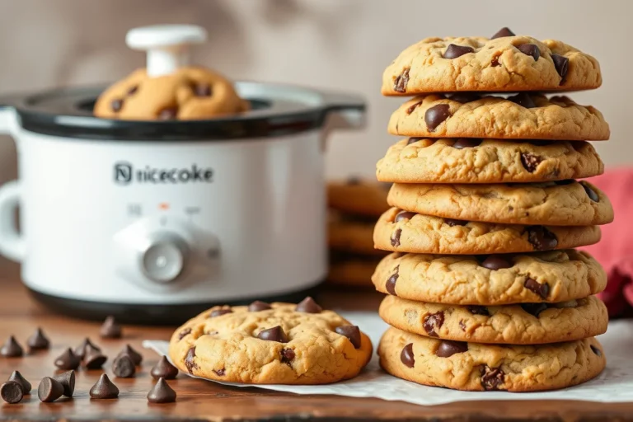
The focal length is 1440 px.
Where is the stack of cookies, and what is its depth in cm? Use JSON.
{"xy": [493, 216], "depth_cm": 51.9}
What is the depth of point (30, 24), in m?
0.840
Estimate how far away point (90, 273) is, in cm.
65.0
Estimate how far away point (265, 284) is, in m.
0.656
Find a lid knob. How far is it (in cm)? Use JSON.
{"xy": [166, 45], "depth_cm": 68.2}
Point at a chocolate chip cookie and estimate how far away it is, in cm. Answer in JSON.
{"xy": [490, 277], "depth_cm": 52.4}
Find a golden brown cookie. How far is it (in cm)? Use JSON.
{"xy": [489, 363], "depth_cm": 53.1}
